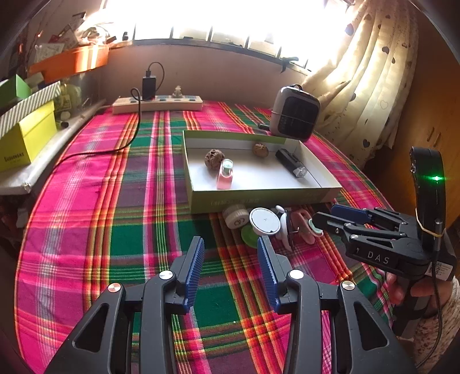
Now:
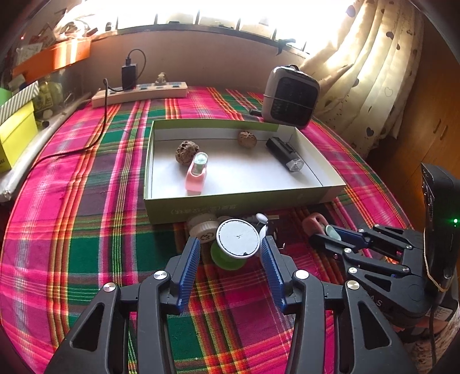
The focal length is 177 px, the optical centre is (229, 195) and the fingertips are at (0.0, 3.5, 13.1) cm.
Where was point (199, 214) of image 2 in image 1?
[233, 205]
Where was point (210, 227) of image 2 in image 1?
[243, 213]
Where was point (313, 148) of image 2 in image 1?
[315, 158]
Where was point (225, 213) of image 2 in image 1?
[251, 205]
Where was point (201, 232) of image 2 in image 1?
[236, 217]
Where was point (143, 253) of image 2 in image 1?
[186, 237]
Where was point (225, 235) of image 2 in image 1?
[256, 218]
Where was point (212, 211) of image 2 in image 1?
[242, 203]
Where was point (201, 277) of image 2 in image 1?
[235, 254]
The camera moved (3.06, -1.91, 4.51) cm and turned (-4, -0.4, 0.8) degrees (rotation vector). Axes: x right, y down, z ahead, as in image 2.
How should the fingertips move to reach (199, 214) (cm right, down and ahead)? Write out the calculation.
Same point in image 1: (233, 205)
Lens distortion: small
With the camera's turn undone = (233, 205) rotated by (4, 0.4, -0.8) degrees = (234, 193)
Disparity in x = 234 − 199 = 35 px
Pixels from centre = 234 − 229 = 5 px
Depth = (focal length × move right − pixels from centre × move ahead) ÷ disparity = (177 × 3.06 − 5 × 4.51) ÷ 35 = (541.62 − 22.55) ÷ 35 = 519.07 ÷ 35 = 14.8 cm
Right of the camera = (x − centre x) × depth ÷ focal length = (199 − 229) × 14.8 ÷ 177 = -2.5 cm
Down from the camera = (y − centre y) × depth ÷ focal length = (214 − 195) × 14.8 ÷ 177 = 1.6 cm
From the fingertips = (right, down, depth) − fingertips = (-2.5, 1.6, 14.8) − (0.0, 3.5, 13.1) = (-2.5, -1.9, 1.7) cm
Would the fingertips close on that exact spot? no
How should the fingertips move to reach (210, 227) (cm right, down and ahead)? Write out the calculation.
Same point in image 1: (243, 213)
Lens distortion: small
With the camera's turn undone = (243, 213) rotated by (4, 0.4, -0.8) degrees = (244, 200)
Disparity in x = 244 − 210 = 34 px
Pixels from centre = 244 − 229 = 15 px
Depth = (focal length × move right − pixels from centre × move ahead) ÷ disparity = (177 × 3.06 − 15 × 4.51) ÷ 34 = (541.62 − 67.65) ÷ 34 = 473.97 ÷ 34 = 13.9 cm
Right of the camera = (x − centre x) × depth ÷ focal length = (210 − 229) × 13.9 ÷ 177 = -1.5 cm
Down from the camera = (y − centre y) × depth ÷ focal length = (227 − 195) × 13.9 ÷ 177 = 2.5 cm
From the fingertips = (right, down, depth) − fingertips = (-1.5, 2.5, 13.9) − (0.0, 3.5, 13.1) = (-1.5, -1.0, 0.8) cm
Would the fingertips close on that exact spot? maybe
